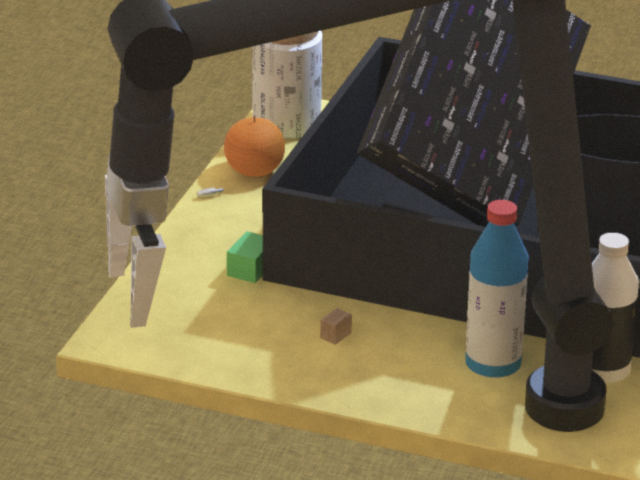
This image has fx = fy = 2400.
### Give the depth of the bottle seen at x=621, y=304 relative to the camera.
A) 16.6 m
B) 2.5 m
C) 8.8 m
D) 4.7 m
B) 2.5 m

### Distance from the bottle seen at x=621, y=304 to the point at x=263, y=202? Give it in metres. A rough figure will do.
0.4 m.

### So how far away from us is the box seen at x=459, y=107 in this picture?
A) 2.6 m
B) 1.7 m
C) 4.2 m
A) 2.6 m

### Report the depth value at the block seen at x=336, y=326.
A) 1.3 m
B) 2.6 m
C) 0.9 m
D) 1.8 m
B) 2.6 m

### how far away is the point at x=505, y=298 from the camera in this shot
A) 2.5 m
B) 3.8 m
C) 5.7 m
D) 8.6 m
A) 2.5 m

### the depth at the point at x=442, y=196?
A) 2.6 m
B) 1.3 m
A) 2.6 m

